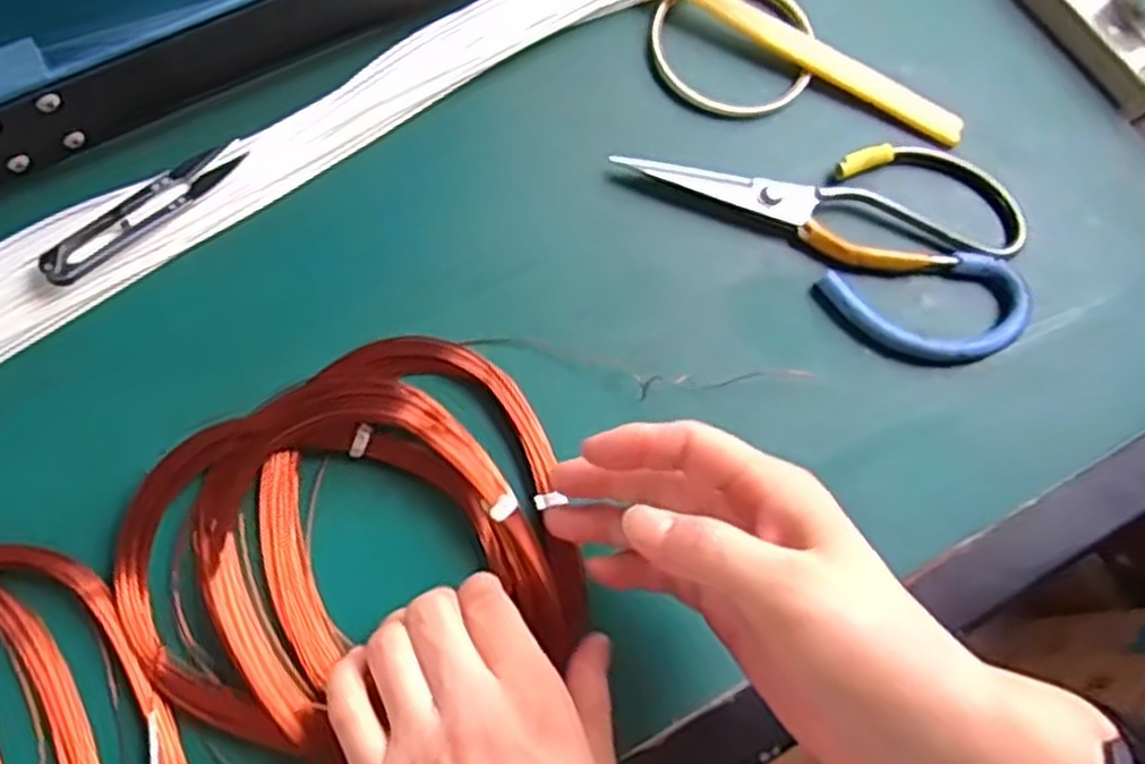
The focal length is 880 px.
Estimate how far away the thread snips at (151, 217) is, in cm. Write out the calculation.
Edge pixels: (43, 278), (242, 147)
Physical span ≈ 10.7 cm
Span in the image = sqrt((242 - 43)^2 + (278 - 147)^2) = 238 px
Distance = focal length * physical span / span in the image = 880 * 10.7 / 238 = 39.6 cm
